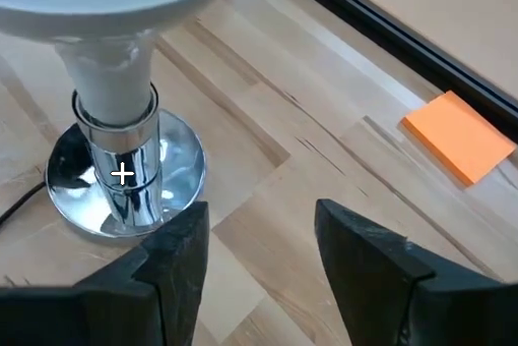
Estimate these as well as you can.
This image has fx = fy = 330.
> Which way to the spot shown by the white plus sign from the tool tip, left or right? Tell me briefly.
I'm going with left.
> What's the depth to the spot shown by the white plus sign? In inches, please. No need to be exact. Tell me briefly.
Depth: 7 inches.
